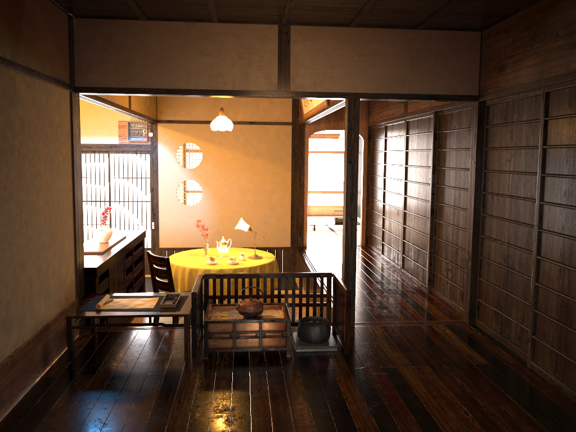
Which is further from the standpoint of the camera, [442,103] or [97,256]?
[442,103]

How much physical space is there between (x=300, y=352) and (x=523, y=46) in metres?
2.83

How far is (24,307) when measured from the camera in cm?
315

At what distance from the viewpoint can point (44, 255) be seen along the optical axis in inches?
136

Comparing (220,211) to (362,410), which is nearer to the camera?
(362,410)

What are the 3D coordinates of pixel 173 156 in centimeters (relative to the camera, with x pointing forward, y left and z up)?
(798, 183, 72)

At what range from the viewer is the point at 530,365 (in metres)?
3.58

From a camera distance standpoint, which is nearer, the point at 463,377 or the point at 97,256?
the point at 463,377

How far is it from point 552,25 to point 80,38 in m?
3.51

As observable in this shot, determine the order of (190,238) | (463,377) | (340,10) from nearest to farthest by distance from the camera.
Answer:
(463,377) → (340,10) → (190,238)

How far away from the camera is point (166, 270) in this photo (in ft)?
16.0

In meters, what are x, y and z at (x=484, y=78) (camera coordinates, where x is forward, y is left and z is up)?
(4.27, -1.68, 1.05)

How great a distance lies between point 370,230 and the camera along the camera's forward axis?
8294 millimetres

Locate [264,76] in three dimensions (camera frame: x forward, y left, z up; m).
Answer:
(4.18, 0.20, 1.05)

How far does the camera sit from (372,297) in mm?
5370

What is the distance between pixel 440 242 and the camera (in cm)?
536

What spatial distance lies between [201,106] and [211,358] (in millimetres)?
5083

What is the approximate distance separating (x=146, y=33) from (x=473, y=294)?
362cm

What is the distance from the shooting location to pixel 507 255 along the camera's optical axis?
4005mm

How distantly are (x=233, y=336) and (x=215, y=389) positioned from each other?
51 cm

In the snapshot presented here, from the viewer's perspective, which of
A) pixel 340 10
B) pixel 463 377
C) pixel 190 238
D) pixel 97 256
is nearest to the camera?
pixel 463 377

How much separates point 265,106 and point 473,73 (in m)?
4.22

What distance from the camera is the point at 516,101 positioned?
3877 mm
